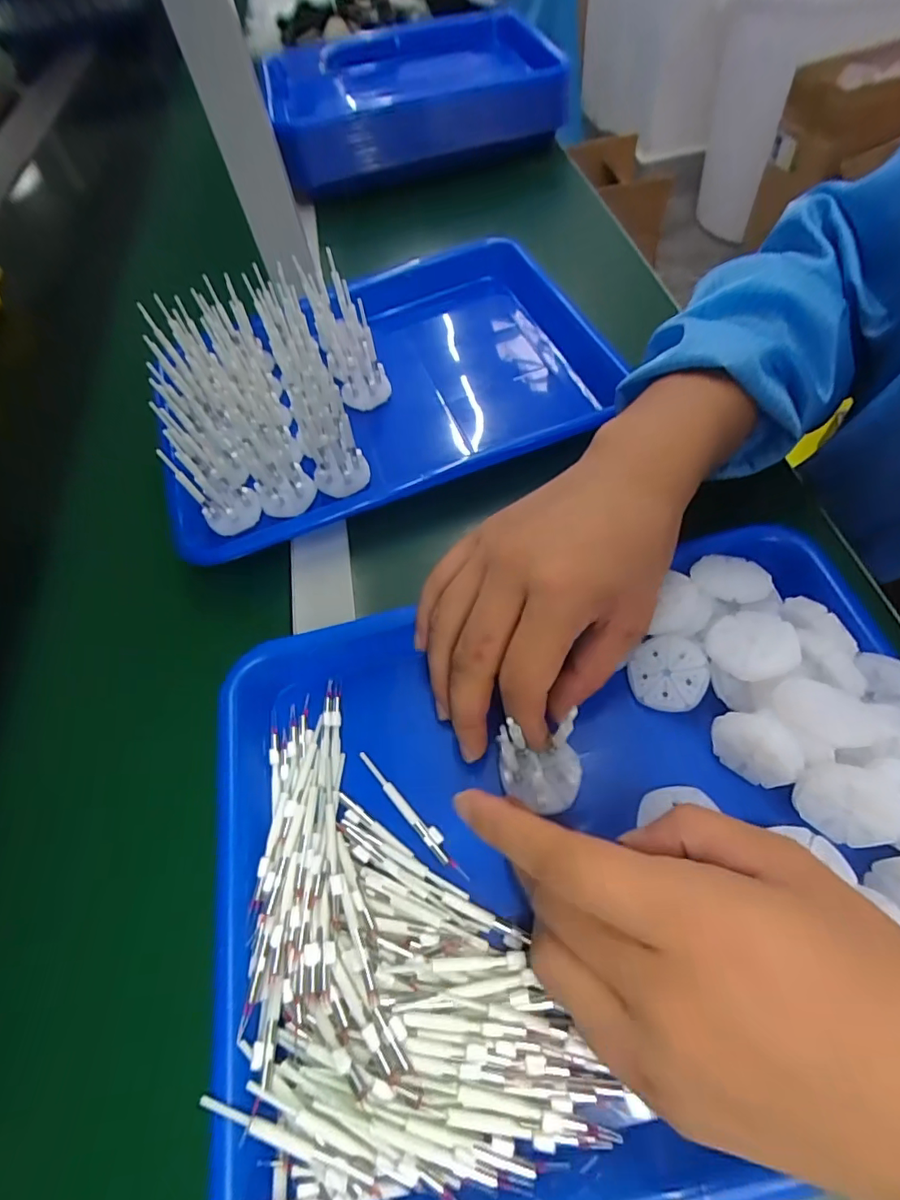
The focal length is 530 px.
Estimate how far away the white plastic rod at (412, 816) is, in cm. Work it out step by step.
Opposite edges: (360, 752), (466, 880)
Physical size ≈ 8.2 cm
Apparent size = sqrt((466 - 360)^2 + (880 - 752)^2) = 166 px
Distance from the camera = focal length * physical size / apparent size = 530 * 8.2 / 166 = 26.2 cm
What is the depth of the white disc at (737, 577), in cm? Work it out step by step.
Opposite edges: (689, 571), (774, 588)
Physical size ≈ 4.5 cm
Apparent size = sqrt((774 - 689)^2 + (588 - 571)^2) = 87 px
Distance from the camera = focal length * physical size / apparent size = 530 * 4.5 / 87 = 27.4 cm
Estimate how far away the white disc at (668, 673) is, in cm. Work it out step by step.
Opposite edges: (626, 673), (710, 673)
Physical size ≈ 4.3 cm
Apparent size = 710 - 626 = 84 px
Distance from the camera = focal length * physical size / apparent size = 530 * 4.3 / 84 = 27.1 cm
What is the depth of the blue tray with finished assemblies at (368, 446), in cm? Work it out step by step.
Opposite edges: (170, 528), (622, 362)
Physical size ≈ 36.6 cm
Apparent size = sqrt((622 - 170)^2 + (528 - 362)^2) = 482 px
Distance from the camera = focal length * physical size / apparent size = 530 * 36.6 / 482 = 40.2 cm
